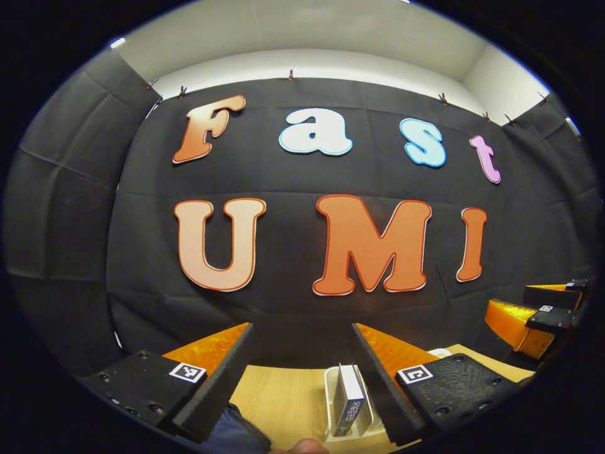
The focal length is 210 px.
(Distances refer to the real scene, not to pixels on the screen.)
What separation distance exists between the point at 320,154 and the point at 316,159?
25mm

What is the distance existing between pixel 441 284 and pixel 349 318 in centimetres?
37.9

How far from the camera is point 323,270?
57.8 centimetres

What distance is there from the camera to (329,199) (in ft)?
1.895

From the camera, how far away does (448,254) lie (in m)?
0.599

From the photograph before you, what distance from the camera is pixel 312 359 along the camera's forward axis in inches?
23.51

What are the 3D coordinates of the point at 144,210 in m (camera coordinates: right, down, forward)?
(-0.563, -0.071, 0.558)

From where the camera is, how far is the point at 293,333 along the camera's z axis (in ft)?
1.939

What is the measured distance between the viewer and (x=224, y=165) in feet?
1.971

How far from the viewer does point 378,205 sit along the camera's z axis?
1.926 feet

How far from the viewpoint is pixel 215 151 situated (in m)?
0.606

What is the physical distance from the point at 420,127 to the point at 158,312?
1.306 metres

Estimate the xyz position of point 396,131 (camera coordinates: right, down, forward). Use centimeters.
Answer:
(35.3, -40.9, 62.0)

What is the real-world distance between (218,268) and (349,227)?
1.396 feet

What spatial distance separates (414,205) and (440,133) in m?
0.436

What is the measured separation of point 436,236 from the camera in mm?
596

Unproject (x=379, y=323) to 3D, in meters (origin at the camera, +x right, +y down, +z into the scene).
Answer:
(0.268, 0.374, 0.586)

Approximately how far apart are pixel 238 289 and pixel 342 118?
2.471 ft
